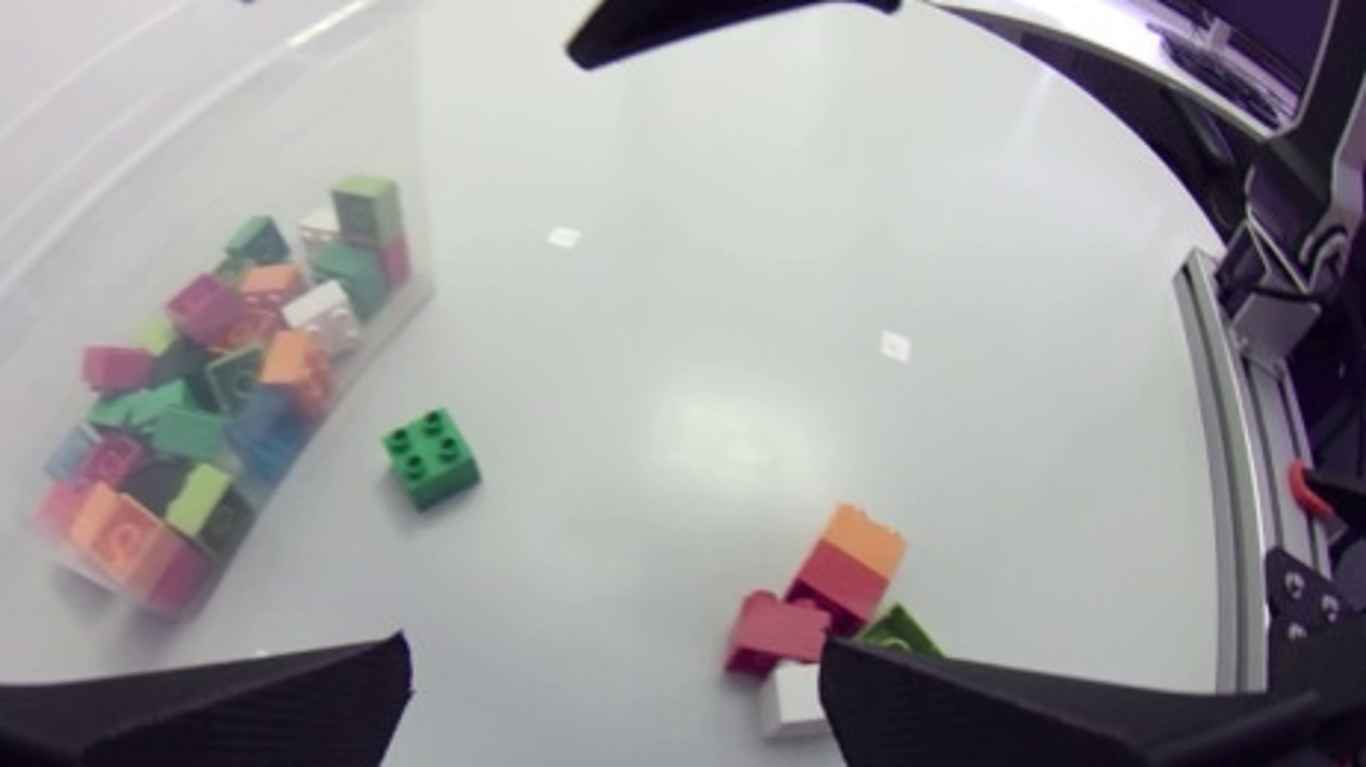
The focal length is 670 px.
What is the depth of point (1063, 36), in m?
0.725
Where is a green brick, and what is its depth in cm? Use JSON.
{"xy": [429, 455], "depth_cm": 27.1}
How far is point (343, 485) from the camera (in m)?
0.287
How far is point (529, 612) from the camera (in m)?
0.257
